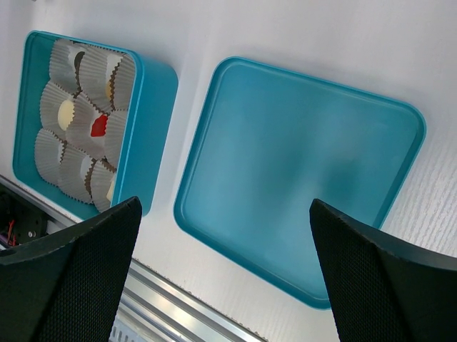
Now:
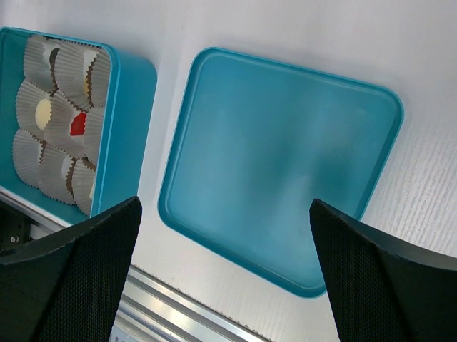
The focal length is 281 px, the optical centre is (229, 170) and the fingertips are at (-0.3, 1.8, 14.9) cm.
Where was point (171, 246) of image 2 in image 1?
[184, 250]
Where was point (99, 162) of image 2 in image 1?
[120, 163]
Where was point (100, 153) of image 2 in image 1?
[121, 155]
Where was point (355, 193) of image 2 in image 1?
[372, 205]
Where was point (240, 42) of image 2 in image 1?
[262, 52]
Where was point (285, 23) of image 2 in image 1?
[303, 35]
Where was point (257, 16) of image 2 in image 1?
[278, 28]
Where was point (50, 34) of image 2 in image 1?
[76, 38]
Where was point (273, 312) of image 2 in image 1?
[284, 321]
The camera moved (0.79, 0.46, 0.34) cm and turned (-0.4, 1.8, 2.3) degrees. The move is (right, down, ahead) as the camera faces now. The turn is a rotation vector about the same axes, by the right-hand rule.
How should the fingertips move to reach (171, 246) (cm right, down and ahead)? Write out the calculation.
In image 1: (184, 250)
Lens distortion: small
Corrected for the turn = (184, 250) rotated by (0.4, -1.8, -2.3) degrees = (178, 250)
Parallax in x = 178 - 171 = 7 px, too small to triangulate
Estimated depth ≈ 30.9 cm
Right of the camera = (x - centre x) × depth / focal length = (171 - 229) × 30.9 / 281 = -6.4 cm
Down from the camera = (y - centre y) × depth / focal length = (246 - 170) × 30.9 / 281 = 8.4 cm
From the fingertips = (right, down, depth) - fingertips = (-6.4, 8.4, 30.9) - (-0.3, 1.8, 14.9) = (-6.1, 6.6, 16.0) cm
Between the fingers? no
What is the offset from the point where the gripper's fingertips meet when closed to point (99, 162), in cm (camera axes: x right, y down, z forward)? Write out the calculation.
In image 1: (120, 163)
Lens distortion: small
Corrected for the turn = (120, 163) rotated by (0.4, -1.8, -2.3) degrees = (109, 166)
Parallax in x = 109 - 99 = 10 px
Pixels from centre = 109 - 229 = -120 px
Depth = (focal length × move right - pixels from centre × move ahead) / parallax = (281 × 0.79 - (-120) × 0.34) / 10 = (221.99 - (-40.8)) / 10 = 262.79 / 10 = 26.3 cm
Right of the camera = (x - centre x) × depth / focal length = (99 - 229) × 26.3 / 281 = -12.2 cm
Down from the camera = (y - centre y) × depth / focal length = (162 - 170) × 26.3 / 281 = -0.7 cm
From the fingertips = (right, down, depth) - fingertips = (-12.2, -0.7, 26.3) - (-0.3, 1.8, 14.9) = (-11.9, -2.5, 11.4) cm
Between the fingers? no
